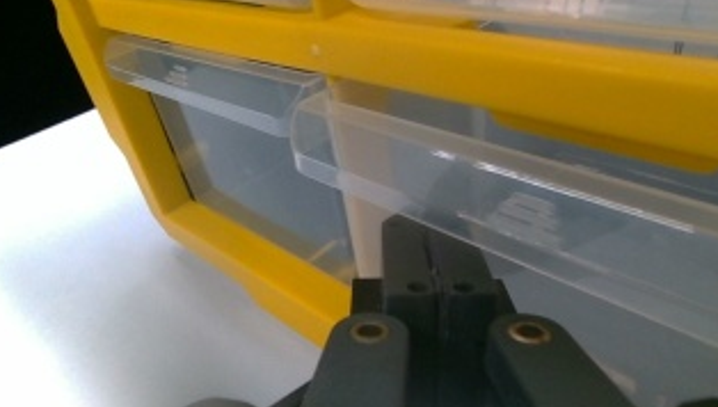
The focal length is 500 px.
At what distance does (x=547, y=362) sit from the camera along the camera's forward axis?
6.3 centimetres

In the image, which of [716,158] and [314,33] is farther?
[314,33]

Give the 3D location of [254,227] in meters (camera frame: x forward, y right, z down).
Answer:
(0.209, -0.043, 0.010)

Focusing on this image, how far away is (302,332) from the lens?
0.620 ft

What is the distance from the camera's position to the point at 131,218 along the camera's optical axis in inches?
11.09

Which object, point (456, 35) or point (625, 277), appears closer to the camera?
point (625, 277)

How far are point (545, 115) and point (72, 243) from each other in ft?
0.868

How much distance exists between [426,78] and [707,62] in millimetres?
46

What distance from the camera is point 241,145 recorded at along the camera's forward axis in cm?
18.7

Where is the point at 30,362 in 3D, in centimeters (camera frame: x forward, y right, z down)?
(20.3, -13.3, 6.5)

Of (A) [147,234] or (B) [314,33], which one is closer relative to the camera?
(B) [314,33]

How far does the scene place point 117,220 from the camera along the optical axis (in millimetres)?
282

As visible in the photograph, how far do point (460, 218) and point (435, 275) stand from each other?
0.43 inches

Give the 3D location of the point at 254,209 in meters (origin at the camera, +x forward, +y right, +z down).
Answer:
(0.203, -0.042, 0.002)

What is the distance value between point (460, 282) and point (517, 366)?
2.2 centimetres

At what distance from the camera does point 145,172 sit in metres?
0.224

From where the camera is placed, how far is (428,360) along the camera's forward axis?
0.079m

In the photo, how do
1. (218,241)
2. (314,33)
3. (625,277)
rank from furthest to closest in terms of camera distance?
(218,241) → (314,33) → (625,277)

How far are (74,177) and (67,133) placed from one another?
0.267 feet

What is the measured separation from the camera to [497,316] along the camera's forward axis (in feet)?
0.258

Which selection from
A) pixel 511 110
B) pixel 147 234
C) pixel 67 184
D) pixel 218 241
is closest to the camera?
pixel 511 110

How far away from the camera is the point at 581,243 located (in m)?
0.069

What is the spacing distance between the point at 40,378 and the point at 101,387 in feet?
0.094
